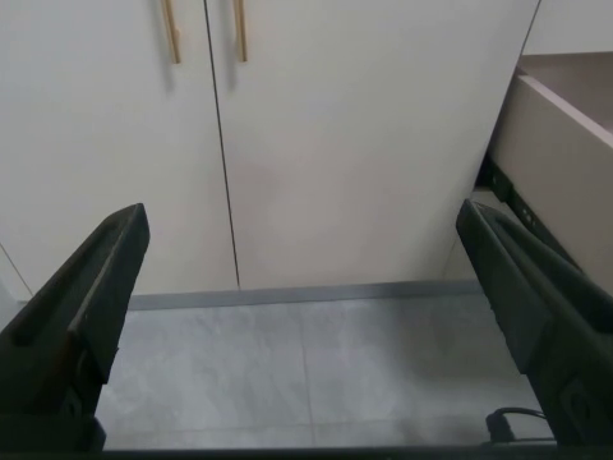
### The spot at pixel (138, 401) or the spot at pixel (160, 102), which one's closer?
the spot at pixel (160, 102)

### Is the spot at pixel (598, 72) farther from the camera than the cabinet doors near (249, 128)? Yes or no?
yes

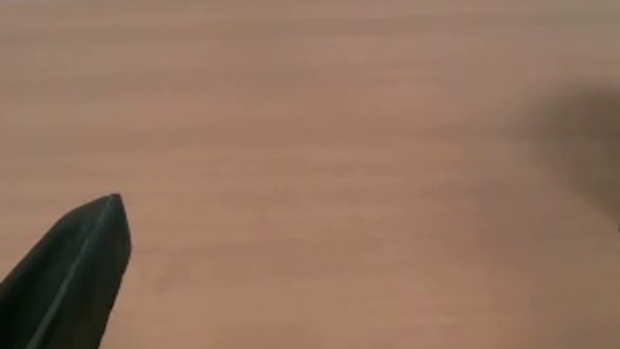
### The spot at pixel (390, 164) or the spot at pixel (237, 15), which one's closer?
the spot at pixel (390, 164)

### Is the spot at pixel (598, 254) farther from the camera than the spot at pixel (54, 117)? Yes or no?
no

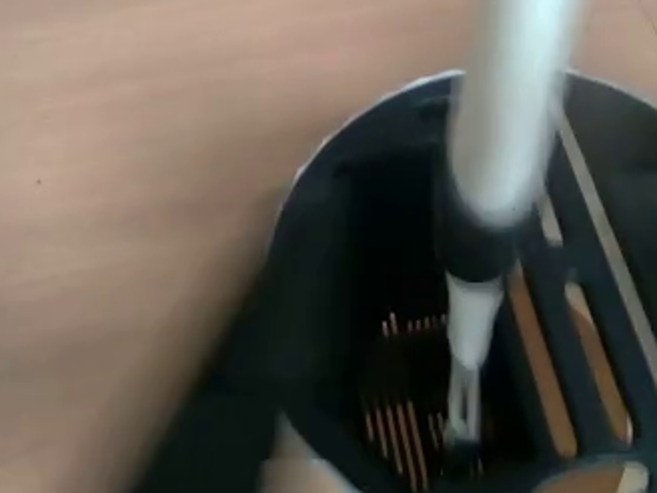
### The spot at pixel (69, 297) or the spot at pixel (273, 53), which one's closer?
the spot at pixel (69, 297)

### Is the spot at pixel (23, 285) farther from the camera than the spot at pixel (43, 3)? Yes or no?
no

